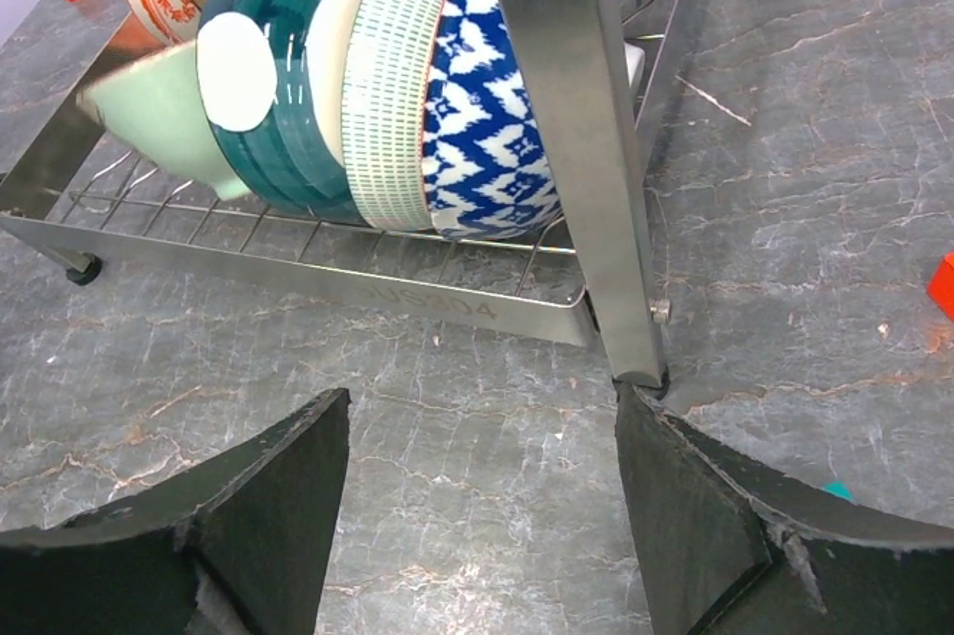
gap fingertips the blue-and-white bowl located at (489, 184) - 0.08 metres
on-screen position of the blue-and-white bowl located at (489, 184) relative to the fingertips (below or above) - above
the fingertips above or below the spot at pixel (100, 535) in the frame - above
